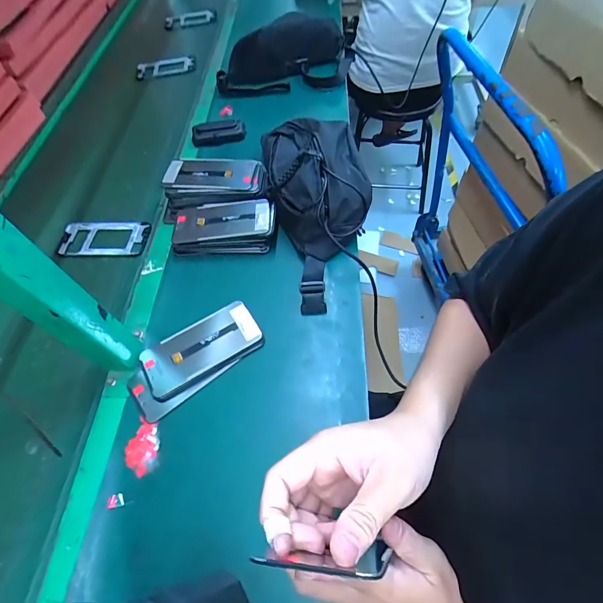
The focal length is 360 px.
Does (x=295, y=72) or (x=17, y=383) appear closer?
(x=17, y=383)

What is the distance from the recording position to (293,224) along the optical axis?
1.825ft

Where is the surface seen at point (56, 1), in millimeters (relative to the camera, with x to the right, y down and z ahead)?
(-613, -750, 903)

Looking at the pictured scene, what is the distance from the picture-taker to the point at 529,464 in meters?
0.238

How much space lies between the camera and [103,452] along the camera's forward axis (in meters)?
0.433

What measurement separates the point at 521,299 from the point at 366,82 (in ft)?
3.843

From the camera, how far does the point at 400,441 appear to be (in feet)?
0.841

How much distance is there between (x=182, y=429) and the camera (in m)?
0.444

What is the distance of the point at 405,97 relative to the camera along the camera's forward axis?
1.270m

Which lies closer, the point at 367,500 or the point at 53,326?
the point at 367,500

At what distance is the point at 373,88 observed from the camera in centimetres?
122.1

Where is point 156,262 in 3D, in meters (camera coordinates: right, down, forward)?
(-0.238, -0.063, 0.591)

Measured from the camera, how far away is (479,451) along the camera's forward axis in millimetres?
274

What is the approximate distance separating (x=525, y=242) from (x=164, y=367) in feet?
1.388

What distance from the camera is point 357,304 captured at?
1.678ft

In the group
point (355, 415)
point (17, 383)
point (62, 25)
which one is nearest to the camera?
point (355, 415)

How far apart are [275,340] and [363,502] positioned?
0.946ft

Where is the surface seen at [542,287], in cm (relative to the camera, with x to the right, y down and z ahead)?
(16.7, -1.0, 25.1)

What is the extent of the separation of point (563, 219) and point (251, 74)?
835 mm

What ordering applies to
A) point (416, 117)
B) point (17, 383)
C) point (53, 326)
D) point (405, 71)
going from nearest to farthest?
point (53, 326) → point (17, 383) → point (405, 71) → point (416, 117)

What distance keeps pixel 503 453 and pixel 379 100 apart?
4.251 ft

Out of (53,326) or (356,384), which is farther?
(356,384)

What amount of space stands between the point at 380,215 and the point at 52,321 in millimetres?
1511
